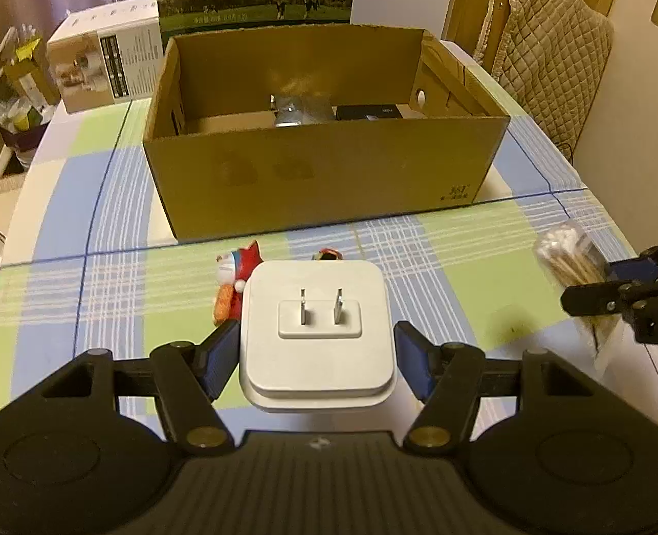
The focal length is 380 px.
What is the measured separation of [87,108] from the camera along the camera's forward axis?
0.48 m

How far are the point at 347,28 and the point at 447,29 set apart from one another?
1.374ft

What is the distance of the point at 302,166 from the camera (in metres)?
0.32

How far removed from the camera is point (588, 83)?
76.3cm

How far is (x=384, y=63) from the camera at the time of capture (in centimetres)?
46.5

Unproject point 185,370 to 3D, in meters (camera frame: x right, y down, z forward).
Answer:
(-0.035, 0.026, 0.087)

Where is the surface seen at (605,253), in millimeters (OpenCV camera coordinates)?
(363, -10, 408)

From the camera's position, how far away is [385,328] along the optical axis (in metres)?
0.14

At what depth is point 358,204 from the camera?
380 millimetres

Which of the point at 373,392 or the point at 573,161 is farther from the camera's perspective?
the point at 573,161

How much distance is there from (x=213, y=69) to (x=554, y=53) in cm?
78.3

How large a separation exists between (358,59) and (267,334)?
439mm

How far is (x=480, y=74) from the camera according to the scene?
0.63m

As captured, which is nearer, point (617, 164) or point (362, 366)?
point (362, 366)

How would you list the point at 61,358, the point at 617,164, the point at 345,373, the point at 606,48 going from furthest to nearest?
1. the point at 617,164
2. the point at 606,48
3. the point at 61,358
4. the point at 345,373

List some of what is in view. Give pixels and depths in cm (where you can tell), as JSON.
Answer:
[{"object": "white box", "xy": [105, 59], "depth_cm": 42.3}, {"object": "silver pouch", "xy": [299, 110], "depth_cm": 40.4}, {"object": "white plug adapter", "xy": [317, 320], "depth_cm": 14.1}, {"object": "black case", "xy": [371, 113]}, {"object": "swabs", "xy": [568, 256], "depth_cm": 19.4}, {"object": "quilted cover", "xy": [550, 59], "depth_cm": 70.0}]

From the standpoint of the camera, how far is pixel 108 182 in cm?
40.4

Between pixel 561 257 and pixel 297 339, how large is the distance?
16.2cm
